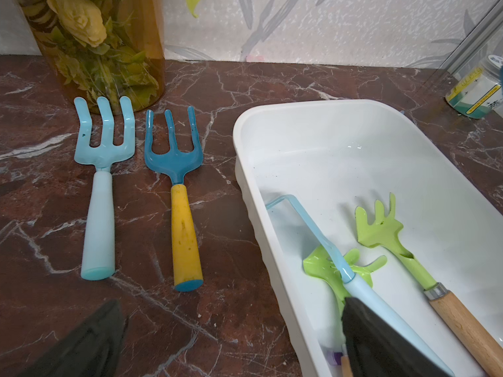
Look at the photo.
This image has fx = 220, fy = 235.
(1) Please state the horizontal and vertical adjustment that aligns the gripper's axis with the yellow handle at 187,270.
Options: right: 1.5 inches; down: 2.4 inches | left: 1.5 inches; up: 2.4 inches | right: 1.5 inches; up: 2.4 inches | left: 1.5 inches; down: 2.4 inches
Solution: left: 1.5 inches; down: 2.4 inches
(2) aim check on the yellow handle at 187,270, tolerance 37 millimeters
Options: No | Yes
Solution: No
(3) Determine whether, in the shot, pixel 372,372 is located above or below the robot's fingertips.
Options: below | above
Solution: below
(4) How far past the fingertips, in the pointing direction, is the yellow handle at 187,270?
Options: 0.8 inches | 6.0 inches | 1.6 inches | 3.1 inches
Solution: 3.1 inches
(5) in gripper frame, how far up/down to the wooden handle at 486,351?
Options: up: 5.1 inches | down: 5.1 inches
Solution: down: 5.1 inches
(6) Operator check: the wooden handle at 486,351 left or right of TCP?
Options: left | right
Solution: right
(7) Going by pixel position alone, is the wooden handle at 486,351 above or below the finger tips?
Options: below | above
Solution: below
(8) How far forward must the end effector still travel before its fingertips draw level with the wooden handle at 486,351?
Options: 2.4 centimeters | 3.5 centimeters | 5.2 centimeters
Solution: 5.2 centimeters
